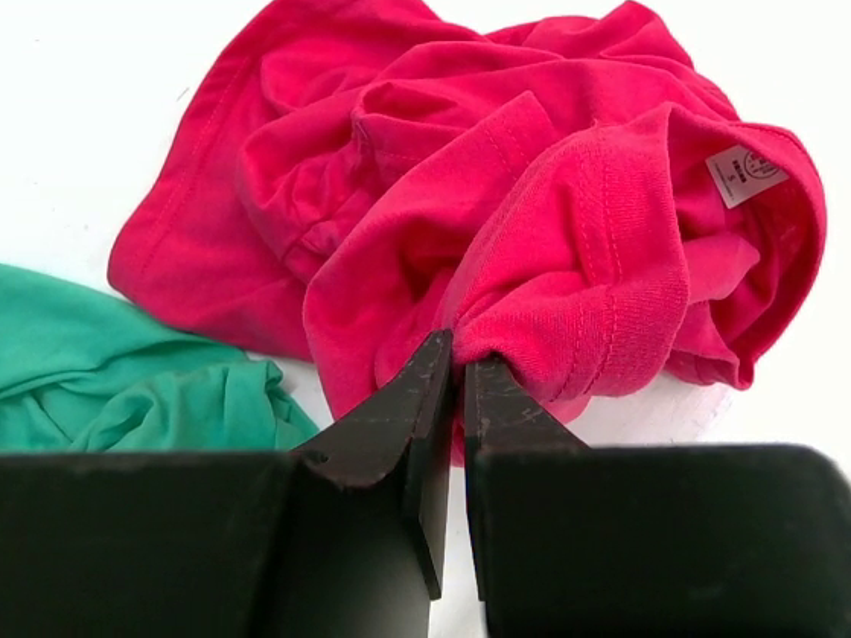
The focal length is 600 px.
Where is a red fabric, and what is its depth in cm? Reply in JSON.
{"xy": [497, 151], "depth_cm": 19.4}
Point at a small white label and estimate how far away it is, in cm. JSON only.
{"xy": [743, 174], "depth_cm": 24.4}
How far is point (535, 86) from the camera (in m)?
0.24
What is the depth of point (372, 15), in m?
0.30
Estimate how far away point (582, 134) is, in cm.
15.2
